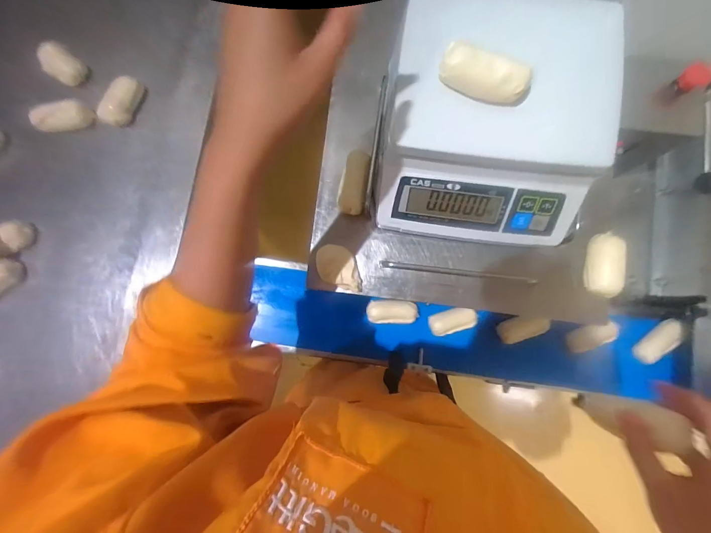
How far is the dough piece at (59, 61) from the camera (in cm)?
53.2
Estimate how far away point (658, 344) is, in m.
0.602
